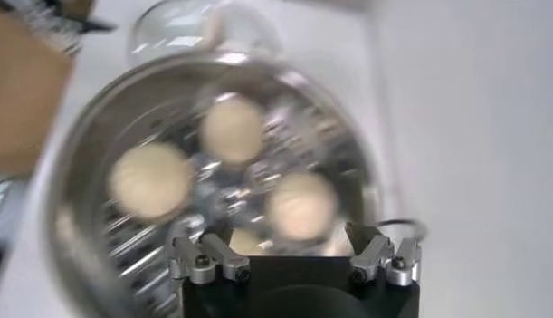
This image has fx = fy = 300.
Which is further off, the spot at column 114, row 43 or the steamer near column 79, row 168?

spot at column 114, row 43

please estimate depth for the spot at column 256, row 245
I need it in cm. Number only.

32

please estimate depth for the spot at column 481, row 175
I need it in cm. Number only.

63

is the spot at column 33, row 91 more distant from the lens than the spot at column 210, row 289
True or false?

true

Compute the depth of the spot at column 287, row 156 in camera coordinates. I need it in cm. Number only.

37

